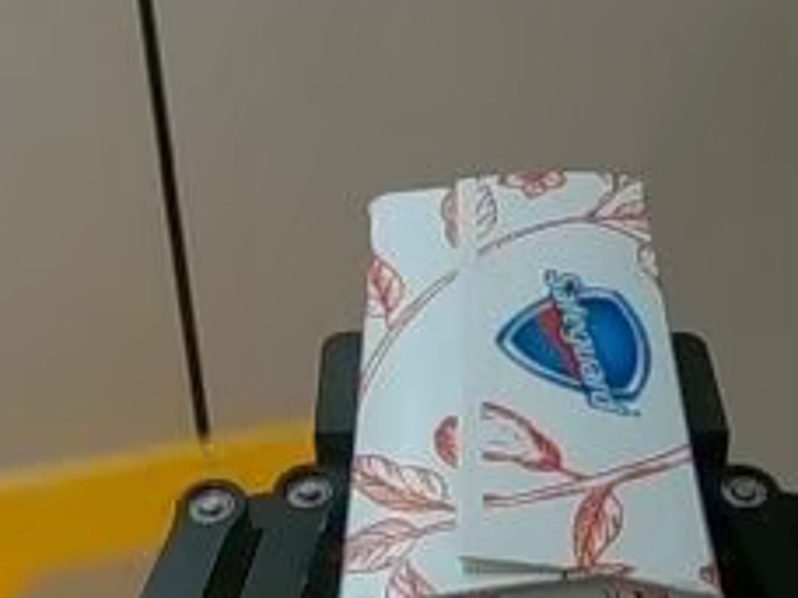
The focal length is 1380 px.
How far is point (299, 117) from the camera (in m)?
0.429
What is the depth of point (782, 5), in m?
0.459
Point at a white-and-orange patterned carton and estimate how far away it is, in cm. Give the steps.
Location: (523, 484)
Opposite edges: (360, 425), (685, 422)
Span in the image = √((685 − 360)² + (425 − 422)²) = 325 px
Physical span ≈ 3.4 cm
Distance from the camera = focal length × physical span ÷ span in the image = 1380 × 3.4 ÷ 325 = 14.4 cm
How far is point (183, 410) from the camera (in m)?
0.443
